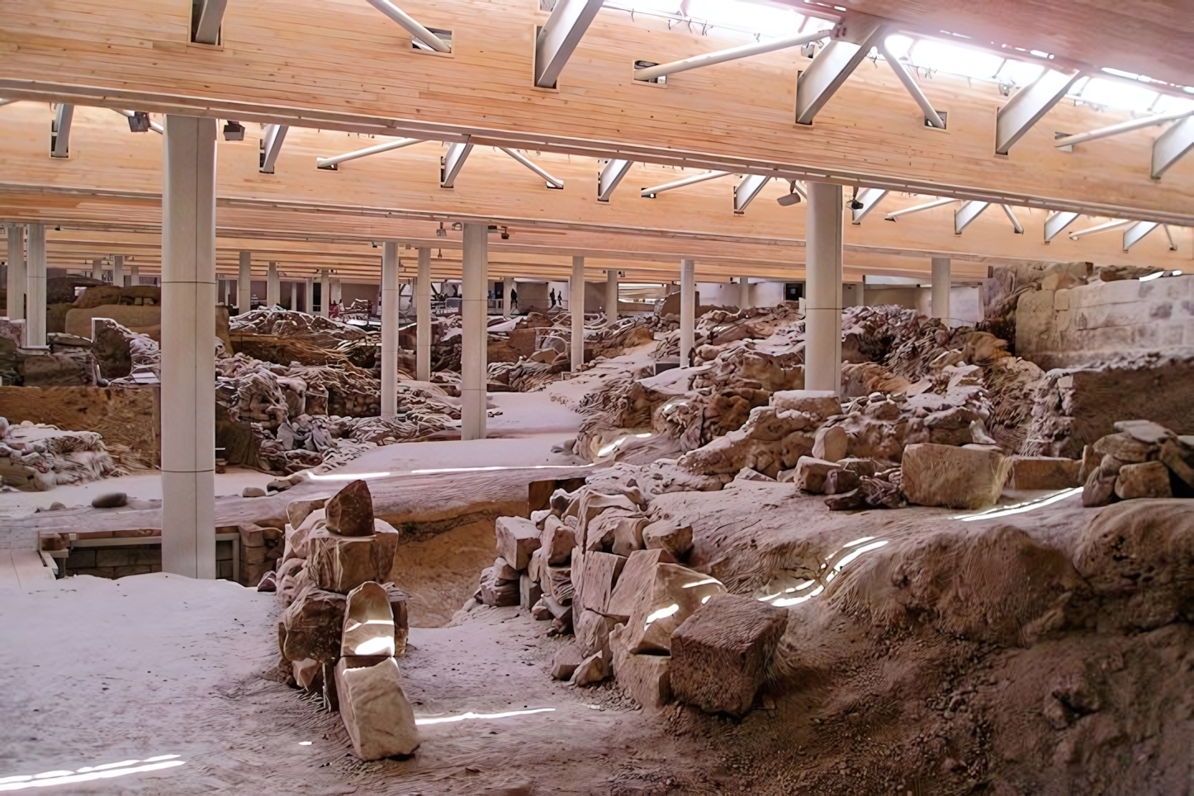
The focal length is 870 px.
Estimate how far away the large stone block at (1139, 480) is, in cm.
530.1
